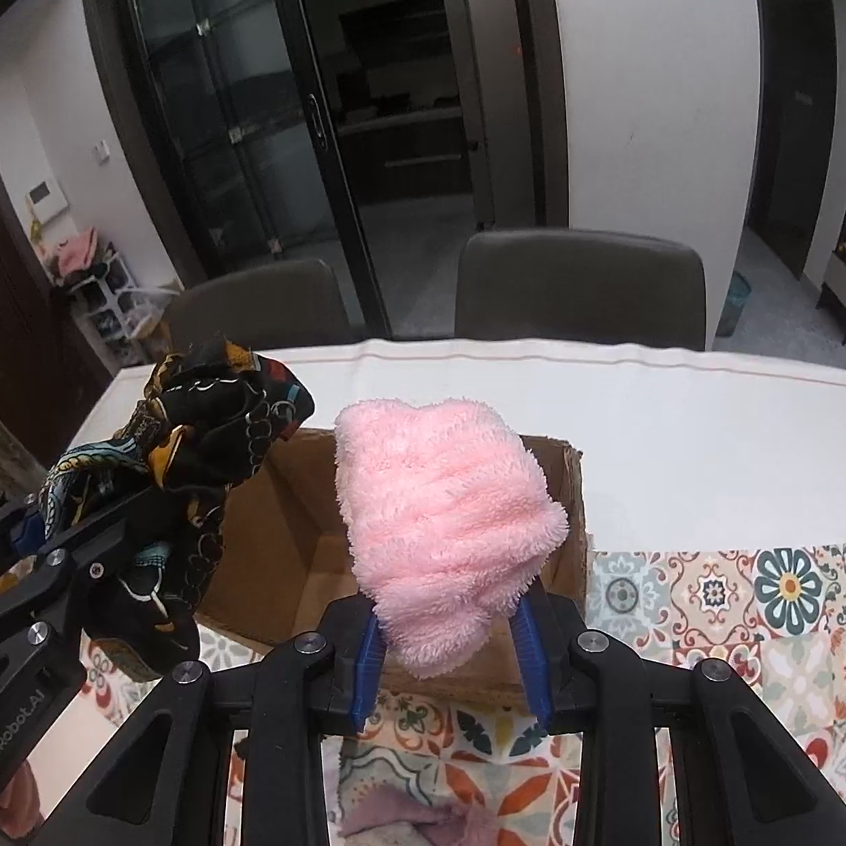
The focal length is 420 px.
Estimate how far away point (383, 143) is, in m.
2.484
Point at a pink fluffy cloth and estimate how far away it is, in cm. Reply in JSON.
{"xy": [448, 512], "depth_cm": 9.8}
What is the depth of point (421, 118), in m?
2.282
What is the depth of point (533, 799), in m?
0.233
